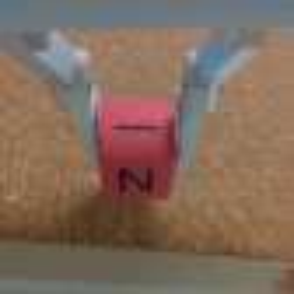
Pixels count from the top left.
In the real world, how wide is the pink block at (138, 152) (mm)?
38 millimeters
